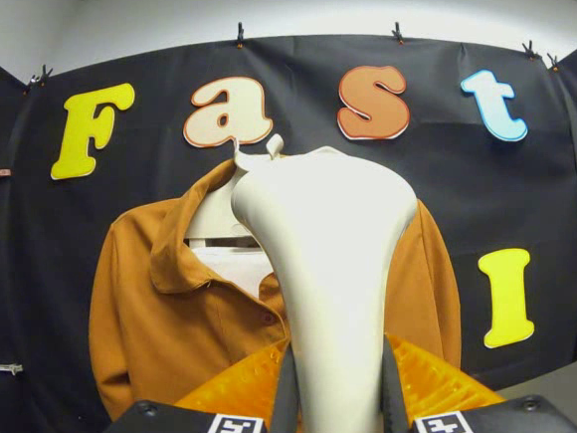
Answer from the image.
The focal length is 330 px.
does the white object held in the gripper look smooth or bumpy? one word smooth
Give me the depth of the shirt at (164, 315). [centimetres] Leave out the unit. 31.4
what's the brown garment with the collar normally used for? wearing on the upper body
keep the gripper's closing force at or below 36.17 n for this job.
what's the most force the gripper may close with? 36.17 n
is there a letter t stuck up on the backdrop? yes, there is
